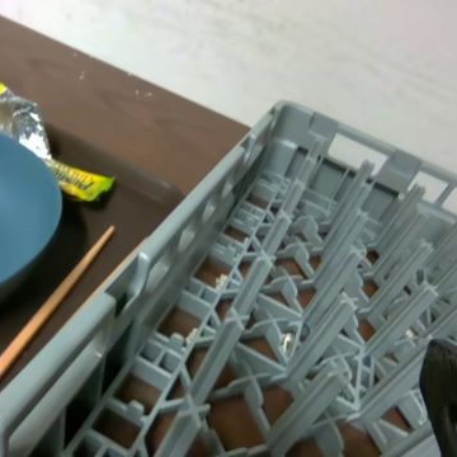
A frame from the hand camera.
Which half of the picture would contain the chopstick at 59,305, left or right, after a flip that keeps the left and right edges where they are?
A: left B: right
A
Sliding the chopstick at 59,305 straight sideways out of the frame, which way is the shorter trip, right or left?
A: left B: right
A
